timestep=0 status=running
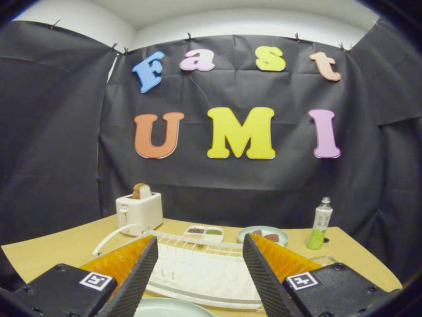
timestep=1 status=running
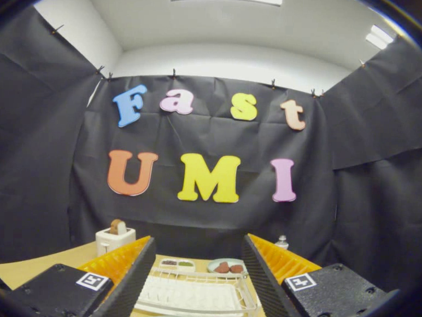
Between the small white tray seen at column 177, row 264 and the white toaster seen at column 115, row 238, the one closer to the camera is the white toaster.
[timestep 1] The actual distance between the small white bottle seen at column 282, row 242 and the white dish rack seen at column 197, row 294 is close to 39.9 cm.
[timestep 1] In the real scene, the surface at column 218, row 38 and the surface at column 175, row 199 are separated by 208.0 cm, point to point.
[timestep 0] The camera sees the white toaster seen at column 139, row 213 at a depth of 55.0 cm.
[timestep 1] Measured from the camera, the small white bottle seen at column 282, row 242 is 58.3 cm away.
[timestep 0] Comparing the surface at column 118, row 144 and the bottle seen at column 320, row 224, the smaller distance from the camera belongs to the bottle seen at column 320, row 224.
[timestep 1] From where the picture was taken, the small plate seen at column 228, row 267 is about 64.2 cm away.
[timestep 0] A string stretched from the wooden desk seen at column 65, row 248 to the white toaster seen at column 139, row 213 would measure 32.3 cm.
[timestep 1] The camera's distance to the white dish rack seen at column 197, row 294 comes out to 36.6 cm.
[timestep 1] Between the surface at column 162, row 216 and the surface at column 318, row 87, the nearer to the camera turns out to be the surface at column 162, row 216.
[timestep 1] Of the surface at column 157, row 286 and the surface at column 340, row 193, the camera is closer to the surface at column 157, row 286.
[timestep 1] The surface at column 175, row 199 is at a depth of 93.8 cm.
